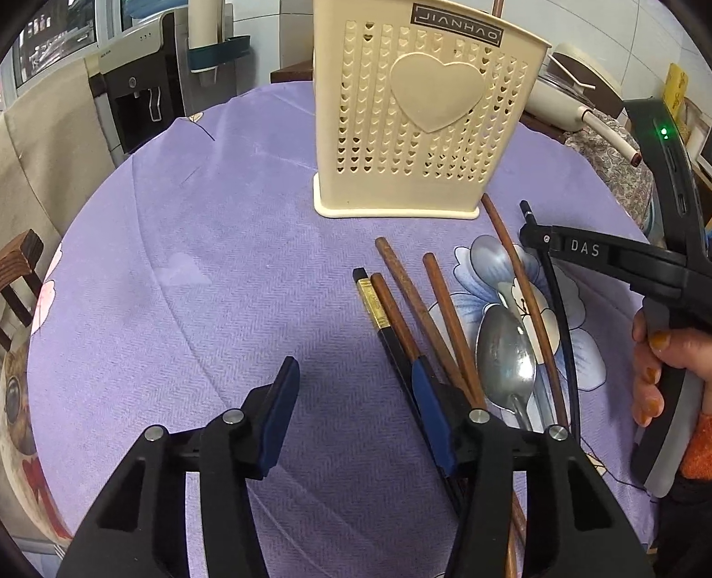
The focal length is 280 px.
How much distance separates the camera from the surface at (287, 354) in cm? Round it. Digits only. 13
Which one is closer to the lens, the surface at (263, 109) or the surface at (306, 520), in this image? surface at (306, 520)
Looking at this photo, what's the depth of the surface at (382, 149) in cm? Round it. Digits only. 16
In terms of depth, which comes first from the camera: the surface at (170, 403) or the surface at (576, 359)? surface at (170, 403)
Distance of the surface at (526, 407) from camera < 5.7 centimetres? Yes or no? no
